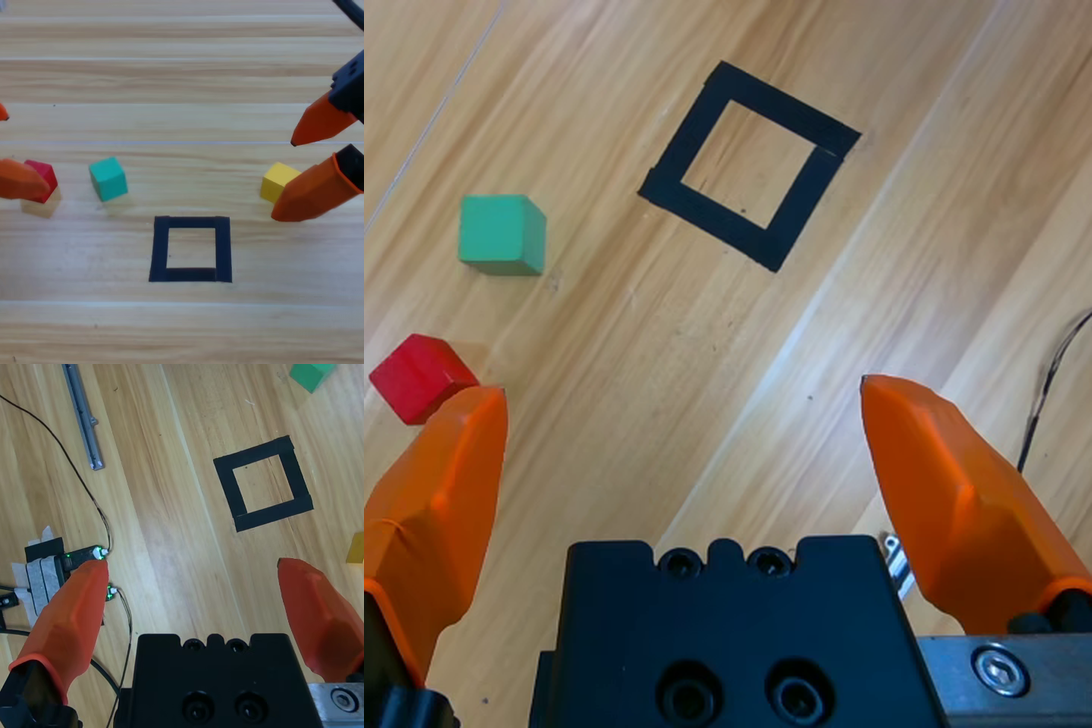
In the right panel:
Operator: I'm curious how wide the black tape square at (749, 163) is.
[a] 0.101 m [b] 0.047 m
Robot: a
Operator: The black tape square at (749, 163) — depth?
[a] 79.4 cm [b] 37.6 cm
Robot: b
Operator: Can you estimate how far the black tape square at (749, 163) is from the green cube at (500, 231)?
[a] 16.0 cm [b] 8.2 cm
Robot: a
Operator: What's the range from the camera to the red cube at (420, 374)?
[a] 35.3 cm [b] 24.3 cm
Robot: a
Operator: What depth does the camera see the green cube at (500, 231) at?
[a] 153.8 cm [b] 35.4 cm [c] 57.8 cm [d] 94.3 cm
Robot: b
